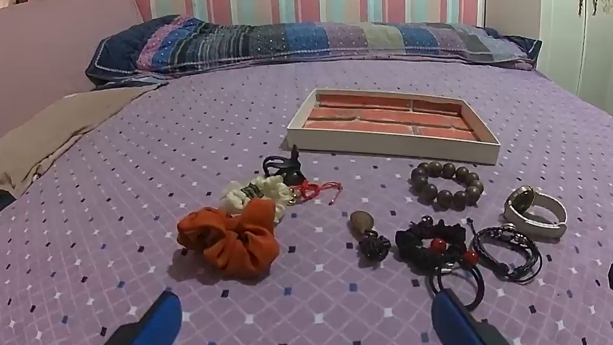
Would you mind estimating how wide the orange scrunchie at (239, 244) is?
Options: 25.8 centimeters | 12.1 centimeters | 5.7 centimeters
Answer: 5.7 centimeters
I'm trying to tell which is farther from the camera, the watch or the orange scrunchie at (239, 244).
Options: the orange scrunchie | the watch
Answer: the watch
